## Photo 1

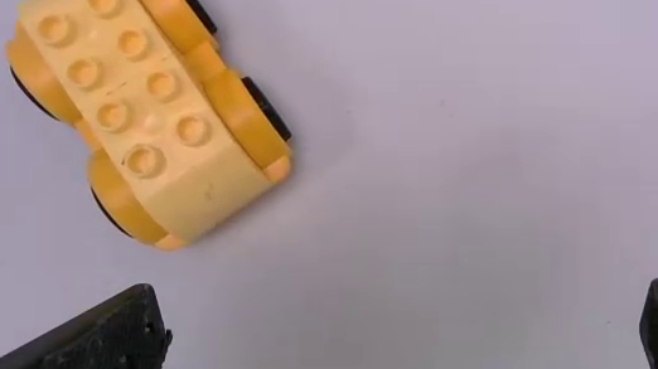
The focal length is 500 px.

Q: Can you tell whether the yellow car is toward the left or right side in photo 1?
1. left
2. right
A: 1. left
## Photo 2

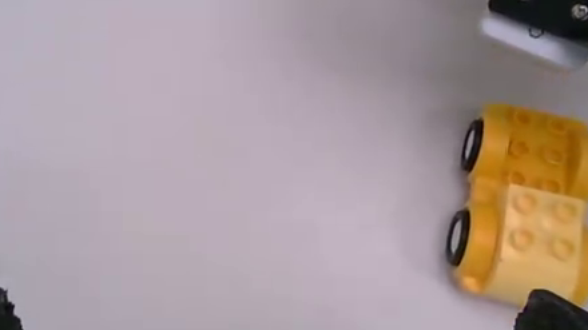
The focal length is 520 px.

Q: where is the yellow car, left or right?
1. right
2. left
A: 1. right
